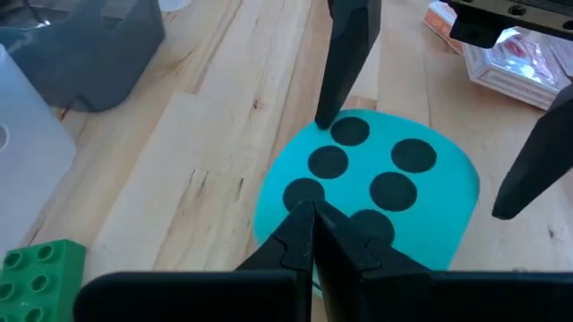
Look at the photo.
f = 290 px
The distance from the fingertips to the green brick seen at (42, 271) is 15.7 cm.
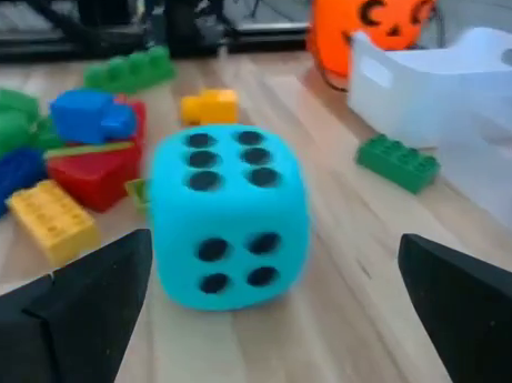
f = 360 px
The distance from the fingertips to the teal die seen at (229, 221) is 5.9 cm.
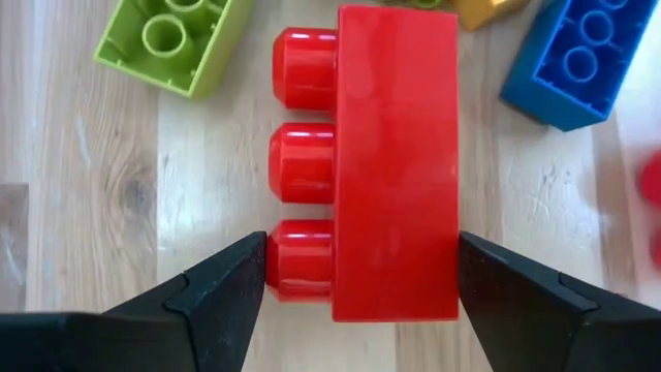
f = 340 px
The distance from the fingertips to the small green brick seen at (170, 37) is 9.3 cm.
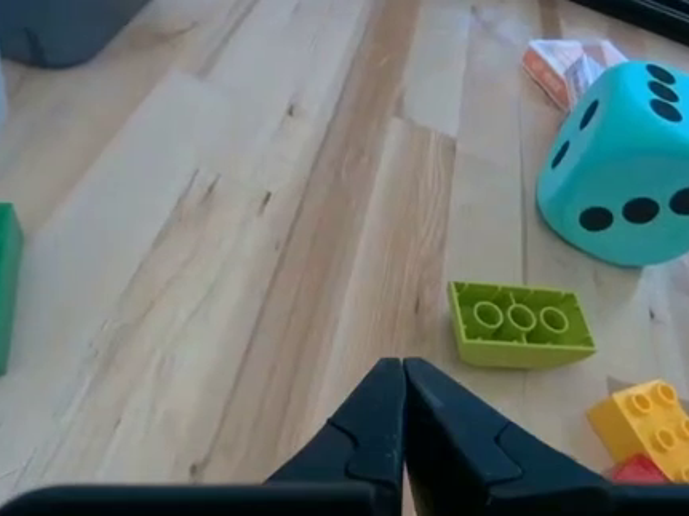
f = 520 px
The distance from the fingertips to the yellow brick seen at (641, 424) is 15.1 cm.
